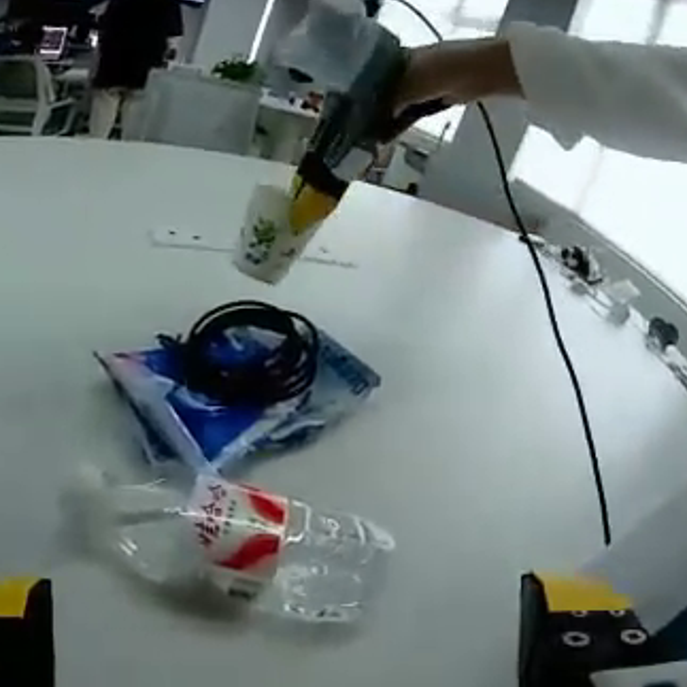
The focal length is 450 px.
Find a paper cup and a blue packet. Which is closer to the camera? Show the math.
Paper cup: pixel (269, 249), depth ~ 38.6 cm
Blue packet: pixel (190, 430), depth ~ 27.5 cm
Depths: 27.5 < 38.6
Closer: blue packet
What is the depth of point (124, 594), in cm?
20.8
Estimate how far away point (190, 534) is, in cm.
19.6
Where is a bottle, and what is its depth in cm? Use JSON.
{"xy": [298, 560], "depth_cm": 20.3}
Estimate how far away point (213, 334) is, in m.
0.35
